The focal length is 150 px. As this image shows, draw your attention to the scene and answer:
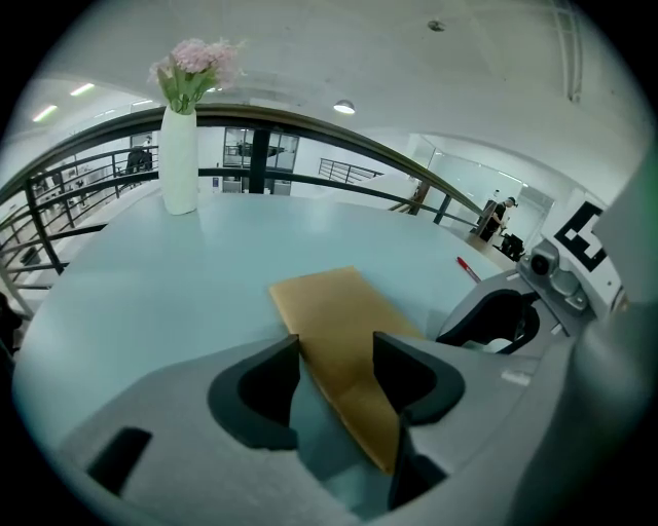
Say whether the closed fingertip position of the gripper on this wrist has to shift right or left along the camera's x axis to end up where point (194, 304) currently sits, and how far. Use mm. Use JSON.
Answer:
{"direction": "left", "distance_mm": 135}

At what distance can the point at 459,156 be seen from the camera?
328.2 cm

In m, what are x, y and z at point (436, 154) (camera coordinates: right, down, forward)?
(3.139, -3.270, 3.698)

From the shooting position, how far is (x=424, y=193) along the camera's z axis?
2.908 meters

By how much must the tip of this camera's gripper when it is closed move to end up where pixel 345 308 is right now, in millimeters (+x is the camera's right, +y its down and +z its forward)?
(2, -11, 21)

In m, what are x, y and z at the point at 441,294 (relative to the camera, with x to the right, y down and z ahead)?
(0.179, 0.057, 0.226)

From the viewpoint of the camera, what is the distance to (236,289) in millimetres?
140

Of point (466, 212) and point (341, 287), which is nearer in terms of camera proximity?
point (341, 287)

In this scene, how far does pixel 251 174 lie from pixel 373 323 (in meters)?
0.636

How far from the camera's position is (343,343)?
4.37 inches

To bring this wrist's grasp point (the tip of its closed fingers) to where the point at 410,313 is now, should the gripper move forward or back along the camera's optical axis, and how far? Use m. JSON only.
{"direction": "forward", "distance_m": 0.065}

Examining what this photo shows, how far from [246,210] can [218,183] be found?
703.2 centimetres

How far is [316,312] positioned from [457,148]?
552.2 cm

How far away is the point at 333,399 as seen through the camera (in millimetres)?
83

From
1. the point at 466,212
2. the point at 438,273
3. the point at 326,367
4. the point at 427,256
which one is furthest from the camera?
the point at 466,212

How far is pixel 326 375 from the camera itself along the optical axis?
9.5cm

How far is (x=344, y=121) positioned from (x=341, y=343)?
6.061 m

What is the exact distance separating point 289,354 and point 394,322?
0.097m

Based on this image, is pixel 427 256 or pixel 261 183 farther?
pixel 261 183

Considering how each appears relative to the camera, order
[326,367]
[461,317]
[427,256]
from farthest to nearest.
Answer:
[427,256] → [461,317] → [326,367]

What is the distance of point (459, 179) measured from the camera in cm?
346.3

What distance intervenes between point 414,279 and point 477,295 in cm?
11.2

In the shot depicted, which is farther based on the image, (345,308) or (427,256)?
(427,256)

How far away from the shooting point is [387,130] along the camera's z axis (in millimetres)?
3401

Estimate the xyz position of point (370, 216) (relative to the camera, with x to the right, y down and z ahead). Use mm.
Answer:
(119, -146, 492)

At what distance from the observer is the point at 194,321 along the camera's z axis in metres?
0.100

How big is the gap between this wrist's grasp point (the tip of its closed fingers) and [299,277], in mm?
63
